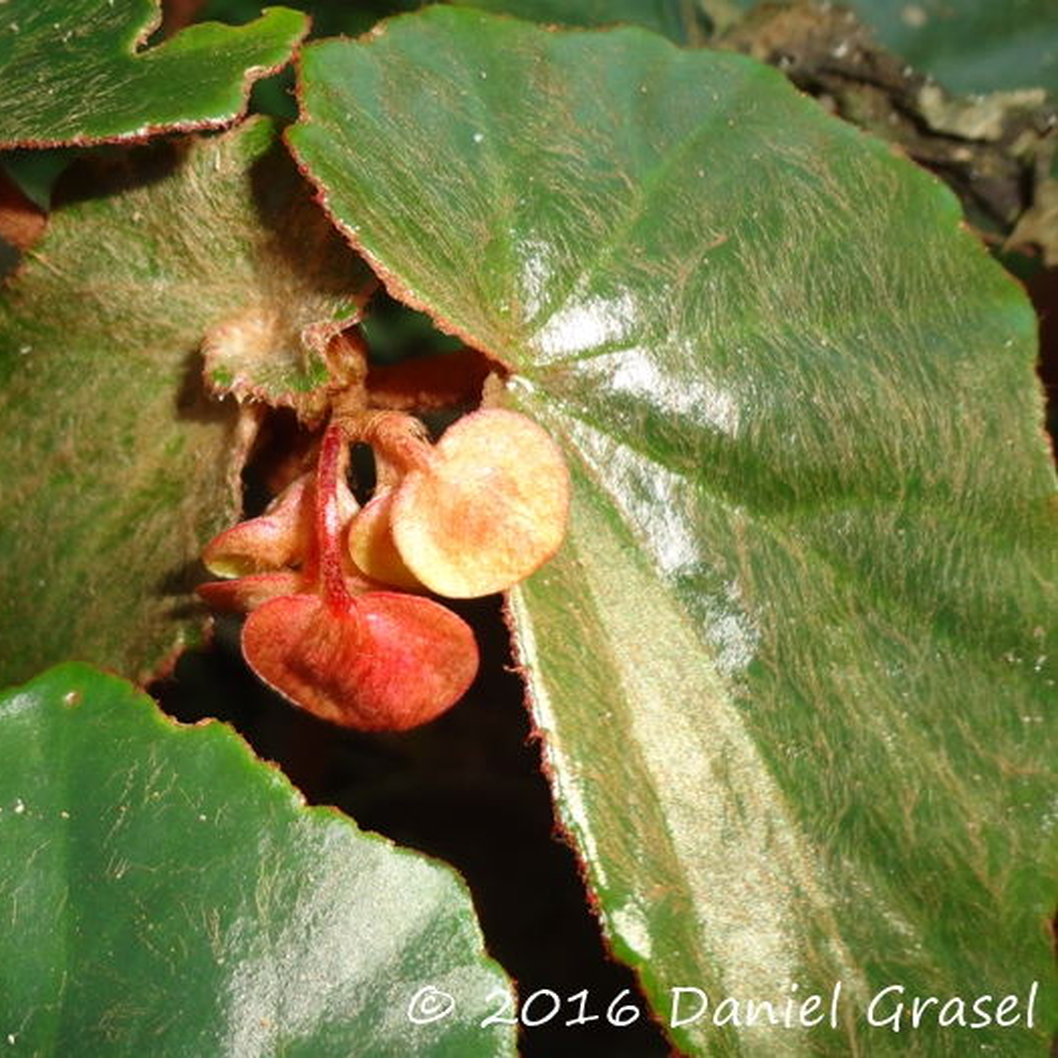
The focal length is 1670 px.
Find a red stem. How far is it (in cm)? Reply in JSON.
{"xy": [331, 522], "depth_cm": 11.8}
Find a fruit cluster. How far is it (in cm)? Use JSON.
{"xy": [389, 561], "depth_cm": 12.3}
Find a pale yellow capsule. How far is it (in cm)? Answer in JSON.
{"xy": [482, 506], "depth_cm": 11.3}
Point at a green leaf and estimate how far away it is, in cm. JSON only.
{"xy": [138, 402], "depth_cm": 14.3}
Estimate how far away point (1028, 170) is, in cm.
16.3
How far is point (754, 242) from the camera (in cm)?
12.7
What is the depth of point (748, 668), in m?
0.122
